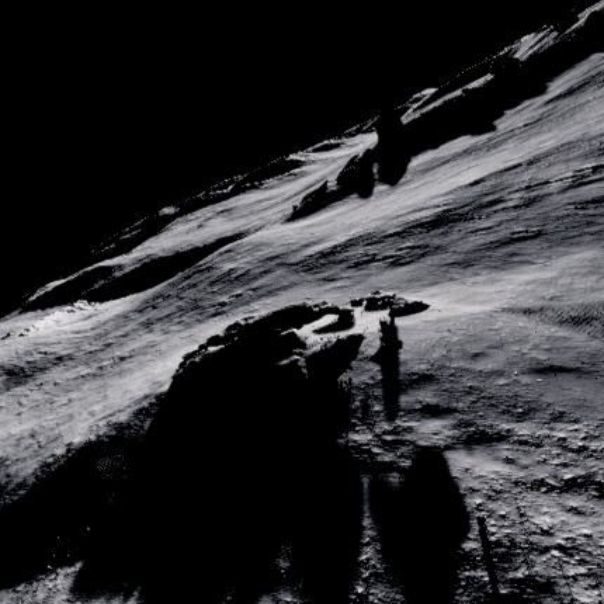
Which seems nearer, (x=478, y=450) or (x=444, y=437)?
(x=478, y=450)

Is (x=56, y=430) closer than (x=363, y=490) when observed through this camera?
No

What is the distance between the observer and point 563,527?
545cm

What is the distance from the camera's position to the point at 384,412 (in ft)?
28.8

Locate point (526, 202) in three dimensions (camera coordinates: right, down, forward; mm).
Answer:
(8503, -3642, 18229)

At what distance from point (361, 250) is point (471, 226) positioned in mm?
4767

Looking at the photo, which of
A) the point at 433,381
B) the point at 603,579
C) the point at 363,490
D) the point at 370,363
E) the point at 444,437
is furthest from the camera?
the point at 370,363

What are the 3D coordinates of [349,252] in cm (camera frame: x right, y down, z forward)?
(214, -220, 2156)

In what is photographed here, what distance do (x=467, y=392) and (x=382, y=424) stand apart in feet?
5.95

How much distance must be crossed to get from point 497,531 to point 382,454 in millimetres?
2289

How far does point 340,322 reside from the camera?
43.8ft

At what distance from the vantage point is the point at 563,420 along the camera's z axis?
7.62 m

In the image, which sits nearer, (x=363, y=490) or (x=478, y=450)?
(x=363, y=490)

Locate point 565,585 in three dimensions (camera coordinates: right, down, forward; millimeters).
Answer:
(2869, 3099, 4699)

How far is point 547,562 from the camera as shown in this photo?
16.4ft

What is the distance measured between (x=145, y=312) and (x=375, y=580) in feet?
94.8

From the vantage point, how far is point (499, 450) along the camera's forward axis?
23.4 ft

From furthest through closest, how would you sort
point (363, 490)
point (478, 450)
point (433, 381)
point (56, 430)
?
point (56, 430)
point (433, 381)
point (478, 450)
point (363, 490)

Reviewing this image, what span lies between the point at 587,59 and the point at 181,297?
45071 mm

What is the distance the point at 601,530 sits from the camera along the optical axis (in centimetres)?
533

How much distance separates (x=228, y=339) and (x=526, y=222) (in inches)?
435

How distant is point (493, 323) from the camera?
10792mm

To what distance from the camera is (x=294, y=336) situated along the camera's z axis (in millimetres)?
11454
